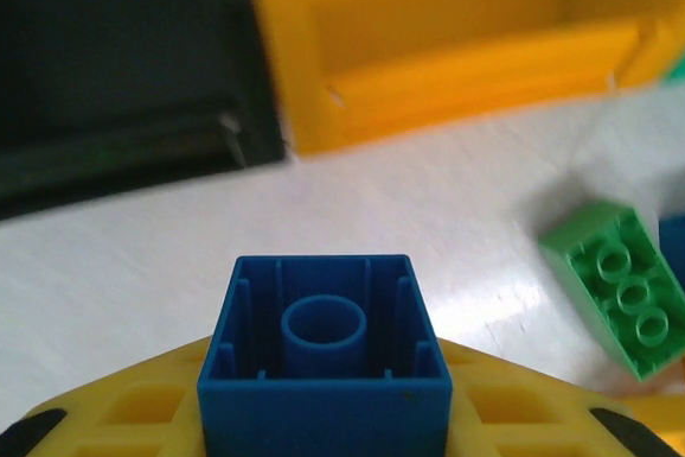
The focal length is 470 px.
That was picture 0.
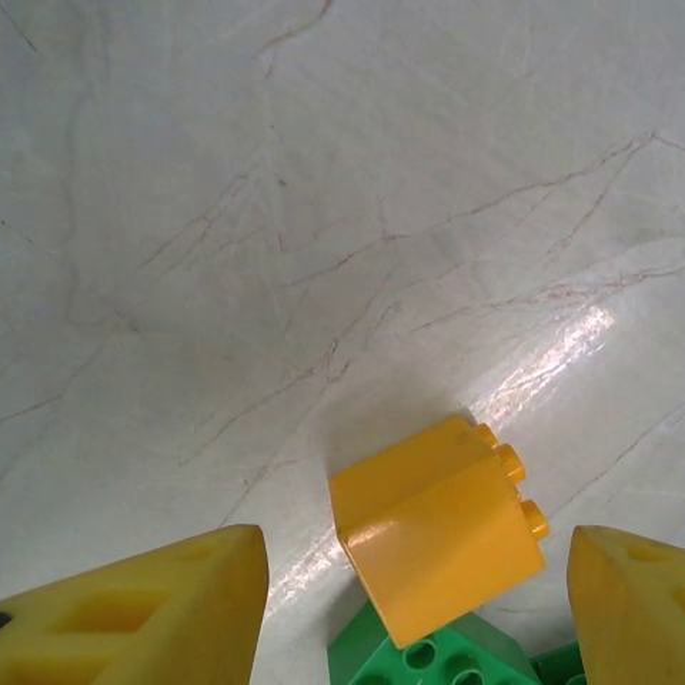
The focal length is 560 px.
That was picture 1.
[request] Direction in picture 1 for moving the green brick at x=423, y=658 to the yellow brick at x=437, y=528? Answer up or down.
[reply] up
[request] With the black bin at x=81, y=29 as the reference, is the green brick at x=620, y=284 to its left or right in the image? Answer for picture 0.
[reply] right
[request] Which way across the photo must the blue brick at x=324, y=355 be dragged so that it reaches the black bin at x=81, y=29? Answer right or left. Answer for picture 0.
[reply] left
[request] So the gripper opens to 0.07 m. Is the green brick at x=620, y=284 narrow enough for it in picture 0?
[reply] yes
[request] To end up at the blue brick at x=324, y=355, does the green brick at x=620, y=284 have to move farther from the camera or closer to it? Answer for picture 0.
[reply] closer
